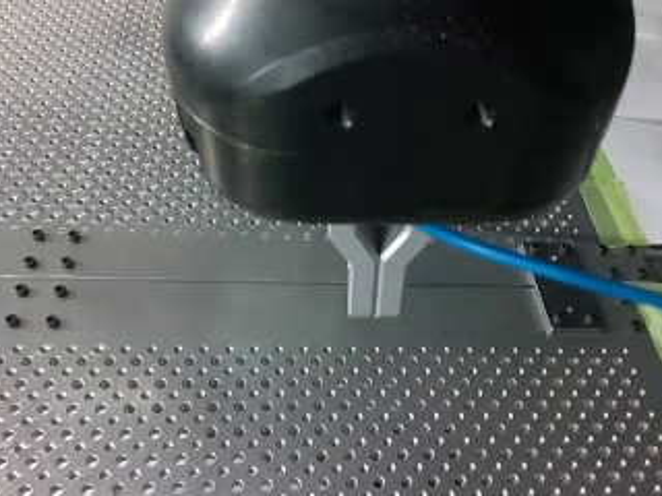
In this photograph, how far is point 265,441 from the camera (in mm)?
455

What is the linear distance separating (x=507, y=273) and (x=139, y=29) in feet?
1.737

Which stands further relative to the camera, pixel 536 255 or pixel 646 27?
pixel 646 27

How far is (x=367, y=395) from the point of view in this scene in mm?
488

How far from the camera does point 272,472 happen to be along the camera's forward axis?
441 millimetres

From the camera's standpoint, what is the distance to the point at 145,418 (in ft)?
1.503

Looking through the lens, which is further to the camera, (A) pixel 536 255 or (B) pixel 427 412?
(A) pixel 536 255

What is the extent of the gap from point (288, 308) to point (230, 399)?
9.6 centimetres

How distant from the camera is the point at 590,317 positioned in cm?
55.9

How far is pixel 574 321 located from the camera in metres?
0.555

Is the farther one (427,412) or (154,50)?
(154,50)

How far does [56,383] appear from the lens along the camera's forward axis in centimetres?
46.7

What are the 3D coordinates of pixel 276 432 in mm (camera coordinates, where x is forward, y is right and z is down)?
(460, -40, 137)

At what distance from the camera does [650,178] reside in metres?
0.703

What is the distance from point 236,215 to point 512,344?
0.905 feet

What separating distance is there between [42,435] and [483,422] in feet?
1.067

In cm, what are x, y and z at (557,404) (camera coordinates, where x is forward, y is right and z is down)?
(50.3, 18.2, 12.6)

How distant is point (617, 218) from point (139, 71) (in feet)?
1.795

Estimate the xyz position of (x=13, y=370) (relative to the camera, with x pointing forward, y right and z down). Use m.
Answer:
(0.471, -0.238, 0.093)

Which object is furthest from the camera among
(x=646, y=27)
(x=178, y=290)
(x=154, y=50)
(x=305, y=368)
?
(x=646, y=27)

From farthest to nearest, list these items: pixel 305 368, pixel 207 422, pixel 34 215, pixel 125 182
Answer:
pixel 125 182 > pixel 34 215 > pixel 305 368 > pixel 207 422

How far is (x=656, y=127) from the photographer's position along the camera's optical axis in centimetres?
77.4

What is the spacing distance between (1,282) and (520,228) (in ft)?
1.561
